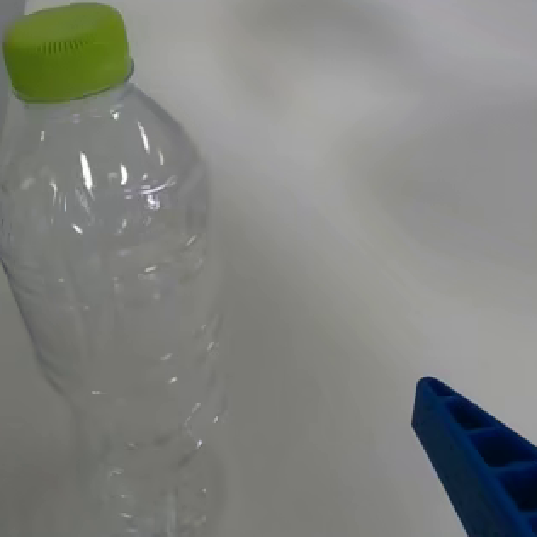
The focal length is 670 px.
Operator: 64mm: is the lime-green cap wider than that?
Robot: no
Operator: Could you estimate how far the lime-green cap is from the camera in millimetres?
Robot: 157mm
